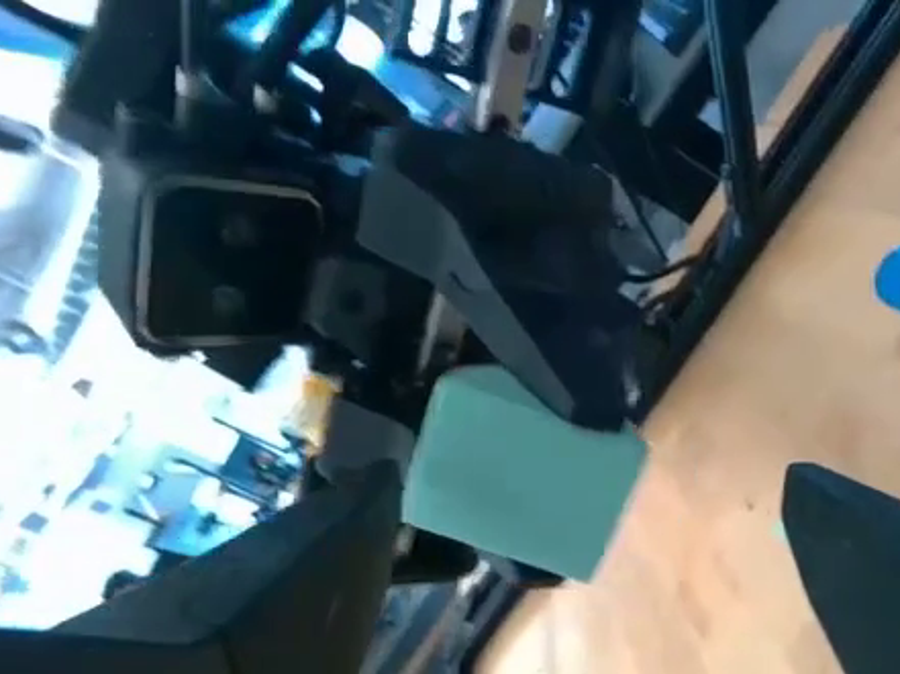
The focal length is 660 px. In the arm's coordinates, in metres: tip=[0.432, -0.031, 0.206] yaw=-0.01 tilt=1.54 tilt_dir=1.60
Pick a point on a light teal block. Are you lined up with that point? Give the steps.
Light teal block: pixel (523, 478)
Where the gripper would land if it went straight down: (605, 489)
Gap right in the picture ≈ -0.006 m
Gap up in the picture ≈ 0.002 m
Picture right, in the arm's axes = (cos(yaw), sin(yaw)) = (cos(-0.01), sin(-0.01)) = (1.000, -0.010)
Picture up, in the arm's axes = (-sin(yaw), cos(yaw)) = (0.010, 1.000)
Move = gap right × picture right + gap up × picture up = -0.006 × (1.000, -0.010) + 0.002 × (0.010, 1.000) = (-0.006, 0.002) m
Goal = tip + move = (0.432, -0.031) + (-0.006, 0.002) = (0.426, -0.029) m
Distance to move = √((-0.006)² + 0.002²) = 0.006 m
Lined up (within 0.02 m)? 0.006 < 0.02, so yes
